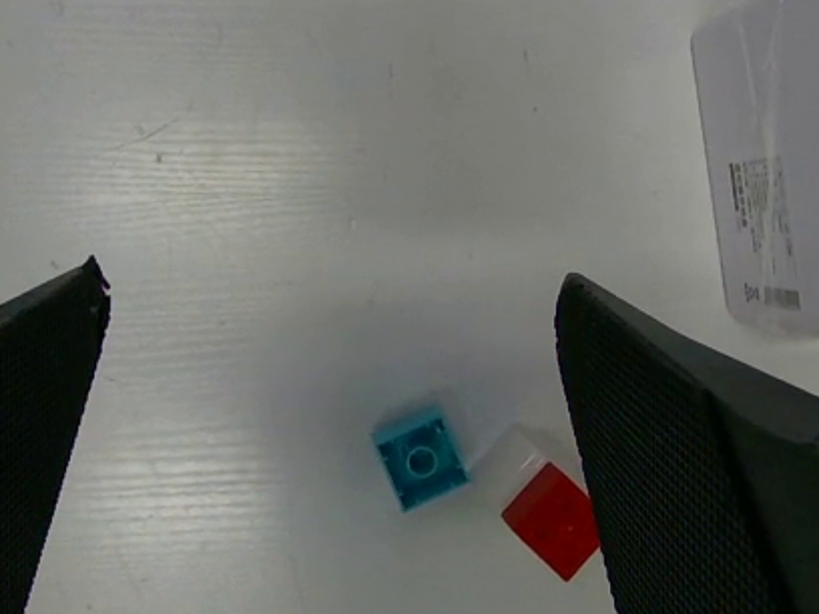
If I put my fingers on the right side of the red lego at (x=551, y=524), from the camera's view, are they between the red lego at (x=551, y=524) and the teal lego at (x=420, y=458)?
no
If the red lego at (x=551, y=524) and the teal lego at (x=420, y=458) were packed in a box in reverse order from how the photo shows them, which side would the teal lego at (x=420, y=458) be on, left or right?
right
